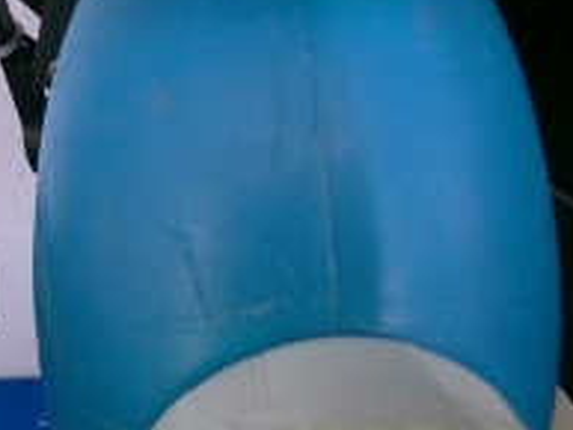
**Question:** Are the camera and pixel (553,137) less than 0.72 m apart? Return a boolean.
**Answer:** True

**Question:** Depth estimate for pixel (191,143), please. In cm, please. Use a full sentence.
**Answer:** Pixel (191,143) sits 5.7 cm from the camera.

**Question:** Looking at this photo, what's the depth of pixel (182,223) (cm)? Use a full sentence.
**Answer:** Pixel (182,223) sits 6.5 cm from the camera.

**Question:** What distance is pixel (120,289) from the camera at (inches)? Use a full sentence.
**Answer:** The camera sees pixel (120,289) at a depth of 2.5 in.

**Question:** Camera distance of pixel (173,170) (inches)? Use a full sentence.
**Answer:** Pixel (173,170) sits 2.6 in from the camera.

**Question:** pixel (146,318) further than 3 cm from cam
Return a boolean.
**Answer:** True

